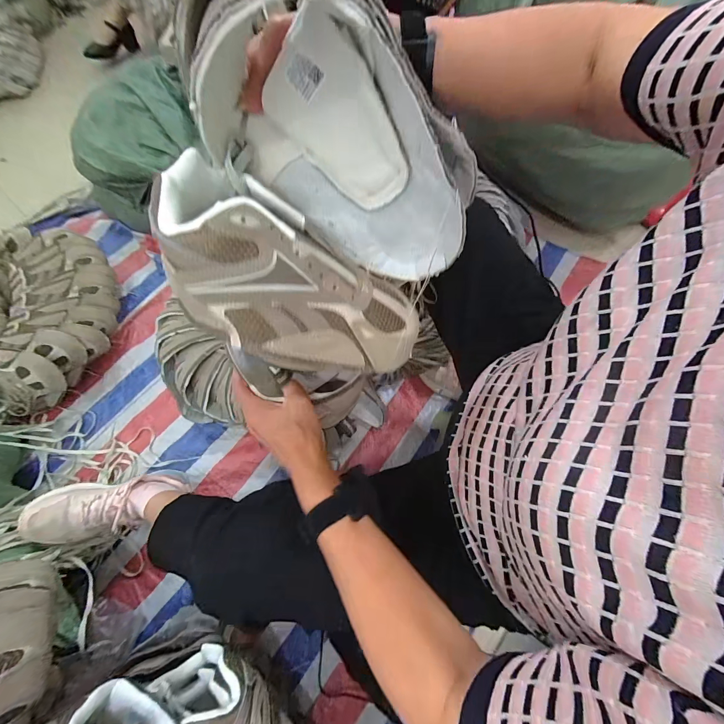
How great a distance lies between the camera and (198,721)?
1.116 ft

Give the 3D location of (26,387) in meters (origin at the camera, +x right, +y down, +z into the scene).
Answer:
(-0.710, 0.054, 0.700)

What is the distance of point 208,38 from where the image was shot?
18.8 cm

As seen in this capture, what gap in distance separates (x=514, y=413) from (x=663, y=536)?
16.8 centimetres

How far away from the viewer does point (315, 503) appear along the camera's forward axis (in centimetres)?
30.0

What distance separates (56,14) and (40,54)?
0.987ft

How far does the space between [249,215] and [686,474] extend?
0.270 metres

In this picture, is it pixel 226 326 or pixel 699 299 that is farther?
pixel 226 326

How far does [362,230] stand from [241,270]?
0.429 ft

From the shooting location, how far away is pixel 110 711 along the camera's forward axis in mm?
332

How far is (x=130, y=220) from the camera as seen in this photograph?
95.4 centimetres

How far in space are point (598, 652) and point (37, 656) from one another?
20.03 inches

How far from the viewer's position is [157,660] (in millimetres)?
505

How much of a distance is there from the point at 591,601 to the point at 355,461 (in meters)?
0.628

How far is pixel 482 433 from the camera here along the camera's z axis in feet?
1.110

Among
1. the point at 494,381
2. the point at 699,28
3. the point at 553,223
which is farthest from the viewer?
the point at 553,223

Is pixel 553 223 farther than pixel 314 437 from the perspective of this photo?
Yes

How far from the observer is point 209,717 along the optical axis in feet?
1.115

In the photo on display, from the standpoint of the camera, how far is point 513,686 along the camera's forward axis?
7.47 inches

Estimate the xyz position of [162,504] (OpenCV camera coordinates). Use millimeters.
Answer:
(-361, 258, 599)

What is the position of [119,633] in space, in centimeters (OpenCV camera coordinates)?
(-45.3, 50.6, 61.6)

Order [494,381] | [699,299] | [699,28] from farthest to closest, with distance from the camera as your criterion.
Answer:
[494,381]
[699,28]
[699,299]

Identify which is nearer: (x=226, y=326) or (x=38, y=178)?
(x=226, y=326)
